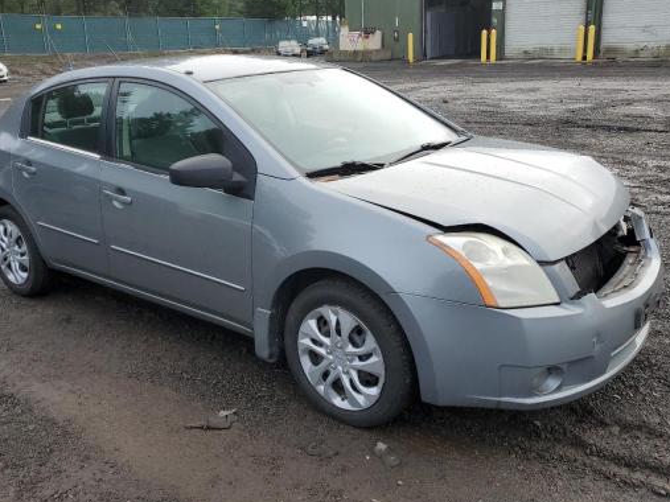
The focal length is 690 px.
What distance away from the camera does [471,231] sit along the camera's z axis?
2.91 metres

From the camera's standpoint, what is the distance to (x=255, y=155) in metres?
3.39

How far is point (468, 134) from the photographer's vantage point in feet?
14.6

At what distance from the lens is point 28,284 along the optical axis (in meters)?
4.87

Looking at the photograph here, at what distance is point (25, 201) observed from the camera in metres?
4.62

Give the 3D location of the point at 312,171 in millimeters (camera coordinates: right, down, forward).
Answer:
(-111, -392, 3384)

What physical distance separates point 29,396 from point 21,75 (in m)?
35.6

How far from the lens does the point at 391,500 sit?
108 inches

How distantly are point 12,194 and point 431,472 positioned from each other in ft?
11.3

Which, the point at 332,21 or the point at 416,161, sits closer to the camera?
the point at 416,161

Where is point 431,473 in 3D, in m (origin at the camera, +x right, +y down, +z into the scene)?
(0.40, 0.93, 2.90)

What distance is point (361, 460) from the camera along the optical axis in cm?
299

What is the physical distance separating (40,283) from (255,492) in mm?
2789

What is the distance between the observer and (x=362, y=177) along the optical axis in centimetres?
333

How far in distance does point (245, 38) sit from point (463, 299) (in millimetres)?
53957

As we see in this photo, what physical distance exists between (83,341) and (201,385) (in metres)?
1.04

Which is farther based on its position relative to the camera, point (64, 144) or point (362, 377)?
point (64, 144)

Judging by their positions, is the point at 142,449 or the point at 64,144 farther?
the point at 64,144

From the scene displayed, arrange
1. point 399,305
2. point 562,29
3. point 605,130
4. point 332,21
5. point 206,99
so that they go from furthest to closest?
point 332,21 → point 562,29 → point 605,130 → point 206,99 → point 399,305

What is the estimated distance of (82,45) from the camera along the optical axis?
1673 inches

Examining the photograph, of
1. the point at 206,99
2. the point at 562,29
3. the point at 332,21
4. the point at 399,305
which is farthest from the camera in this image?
the point at 332,21

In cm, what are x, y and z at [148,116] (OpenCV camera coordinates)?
(-107, -77, 394)

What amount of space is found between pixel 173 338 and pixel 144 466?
1.31 meters
